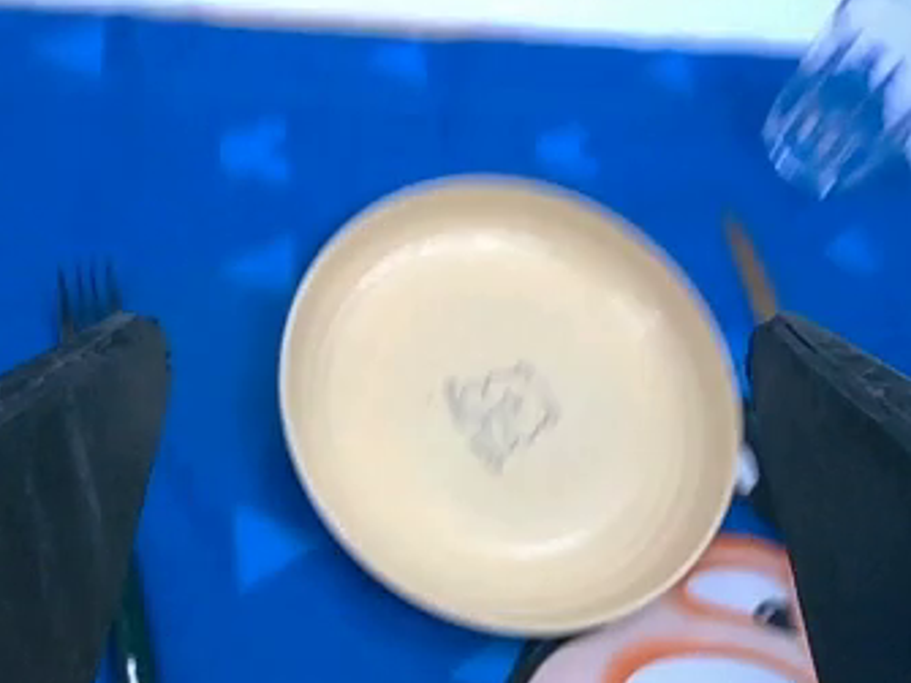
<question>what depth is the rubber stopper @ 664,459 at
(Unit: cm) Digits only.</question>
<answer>Rubber stopper not found.</answer>
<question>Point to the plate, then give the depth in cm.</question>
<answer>512,401, 45.9 centimetres</answer>
